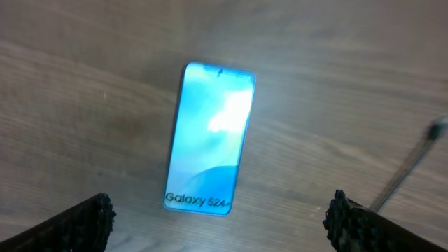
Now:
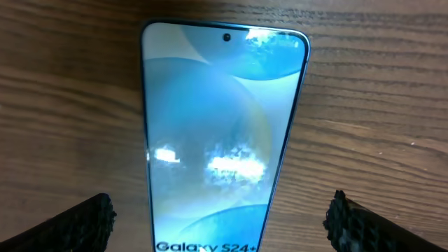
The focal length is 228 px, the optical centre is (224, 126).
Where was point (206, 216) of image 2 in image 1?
[200, 172]
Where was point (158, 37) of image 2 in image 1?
[192, 71]
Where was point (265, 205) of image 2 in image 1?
[235, 166]
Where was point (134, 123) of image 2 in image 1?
[170, 110]
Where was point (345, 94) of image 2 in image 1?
[275, 106]
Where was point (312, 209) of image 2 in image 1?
[265, 179]
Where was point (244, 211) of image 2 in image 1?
[224, 168]
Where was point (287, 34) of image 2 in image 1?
[245, 73]
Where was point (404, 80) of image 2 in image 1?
[301, 102]
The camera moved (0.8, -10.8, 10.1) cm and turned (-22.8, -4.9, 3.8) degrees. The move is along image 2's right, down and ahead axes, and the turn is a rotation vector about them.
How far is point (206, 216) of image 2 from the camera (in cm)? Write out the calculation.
Match in image 1: (200, 172)
Lens distortion: small
With the camera's turn undone = (200, 172) rotated by (22.8, 4.9, -3.8) degrees = (220, 81)
Parallax in y = 81 − 216 = -135 px
Pixels from centre = 81 − 126 = -45 px
Depth = (focal length × move down − pixels from centre × move ahead) ÷ parallax = (228 × (-10.8) − (-45) × 10.1) ÷ (-135) = (-2462.4 − (-454.5)) ÷ (-135) = -2007.9 ÷ (-135) = 14.9 cm
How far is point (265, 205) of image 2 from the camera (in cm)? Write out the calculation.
Match in image 1: (235, 166)
Lens distortion: small
With the camera's turn undone = (235, 166) rotated by (22.8, 4.9, -3.8) degrees = (255, 72)
Parallax in y = 72 − 205 = -133 px
Pixels from centre = 72 − 126 = -54 px
Depth = (focal length × move down − pixels from centre × move ahead) ÷ parallax = (228 × (-10.8) − (-54) × 10.1) ÷ (-133) = (-2462.4 − (-545.4)) ÷ (-133) = -1917 ÷ (-133) = 14.4 cm
